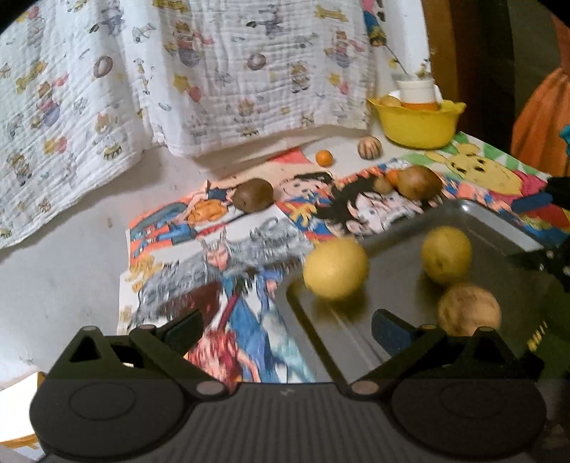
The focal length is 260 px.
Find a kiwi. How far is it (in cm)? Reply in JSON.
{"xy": [252, 196], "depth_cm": 37.6}
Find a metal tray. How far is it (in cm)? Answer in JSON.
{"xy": [337, 344], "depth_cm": 21.0}
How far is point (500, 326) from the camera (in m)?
0.177
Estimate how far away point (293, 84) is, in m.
0.432
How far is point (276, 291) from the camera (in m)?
0.254
